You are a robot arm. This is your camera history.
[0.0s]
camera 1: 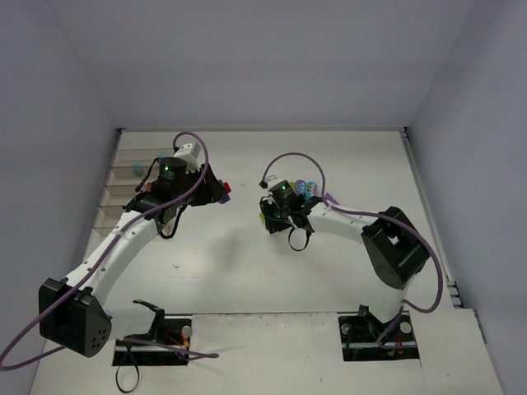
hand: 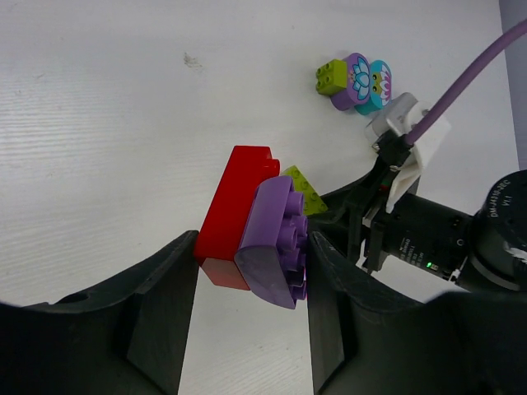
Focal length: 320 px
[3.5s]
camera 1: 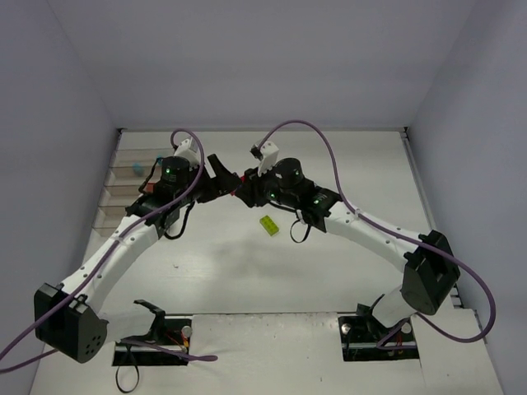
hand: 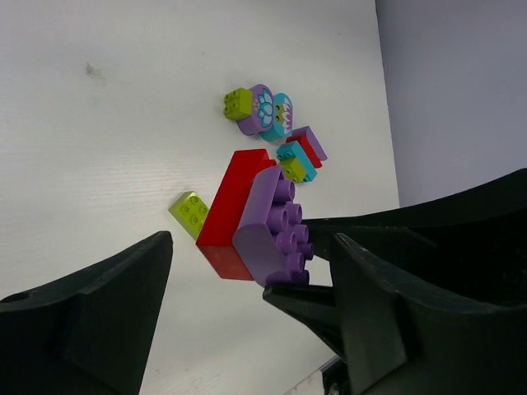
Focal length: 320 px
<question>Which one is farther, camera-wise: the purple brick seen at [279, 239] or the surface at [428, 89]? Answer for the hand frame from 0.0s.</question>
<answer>the surface at [428, 89]</answer>
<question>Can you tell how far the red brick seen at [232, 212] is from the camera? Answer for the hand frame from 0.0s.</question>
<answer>roughly 13.6cm</answer>
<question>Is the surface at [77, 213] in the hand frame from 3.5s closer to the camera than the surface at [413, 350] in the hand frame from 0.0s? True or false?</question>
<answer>false</answer>
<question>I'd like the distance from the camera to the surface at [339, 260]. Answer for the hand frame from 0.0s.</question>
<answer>roughly 10.7cm</answer>
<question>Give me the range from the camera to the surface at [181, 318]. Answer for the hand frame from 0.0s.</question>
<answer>roughly 12.1cm</answer>
